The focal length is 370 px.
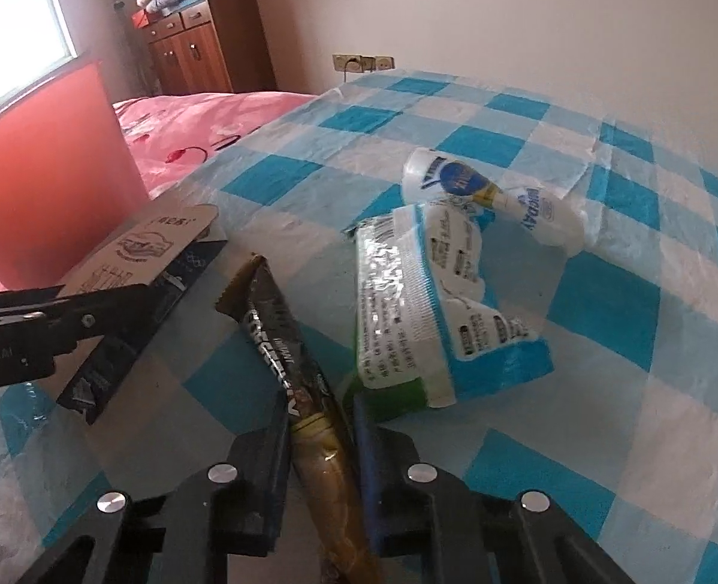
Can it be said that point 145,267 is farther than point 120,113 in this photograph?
No

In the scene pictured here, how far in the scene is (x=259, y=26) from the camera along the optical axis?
1610mm

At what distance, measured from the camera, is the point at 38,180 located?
7.37 inches

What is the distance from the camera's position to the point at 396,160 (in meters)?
0.245

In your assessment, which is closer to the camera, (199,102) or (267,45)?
(199,102)

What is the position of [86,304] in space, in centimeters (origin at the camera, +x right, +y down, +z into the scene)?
(-10.6, 0.3, 11.5)

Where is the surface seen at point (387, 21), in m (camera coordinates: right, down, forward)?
(0.146, -1.147, 1.255)

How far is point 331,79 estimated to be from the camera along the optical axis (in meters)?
1.668

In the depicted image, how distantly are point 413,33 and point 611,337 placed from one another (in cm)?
155.0

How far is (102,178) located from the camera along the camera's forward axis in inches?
9.73

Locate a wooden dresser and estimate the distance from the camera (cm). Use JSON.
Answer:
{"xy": [200, 34], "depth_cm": 150.2}

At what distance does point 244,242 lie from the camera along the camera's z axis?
0.672ft

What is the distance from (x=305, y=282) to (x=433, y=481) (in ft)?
0.401

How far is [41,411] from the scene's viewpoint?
0.454ft

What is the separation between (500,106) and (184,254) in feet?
1.000

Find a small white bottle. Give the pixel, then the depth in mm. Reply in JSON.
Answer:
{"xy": [494, 196], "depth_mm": 148}

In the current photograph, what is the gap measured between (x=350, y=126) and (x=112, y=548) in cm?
31.8

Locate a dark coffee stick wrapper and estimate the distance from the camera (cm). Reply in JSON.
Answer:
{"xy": [292, 375], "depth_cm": 11.7}

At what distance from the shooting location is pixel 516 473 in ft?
0.349

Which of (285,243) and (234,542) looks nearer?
(234,542)
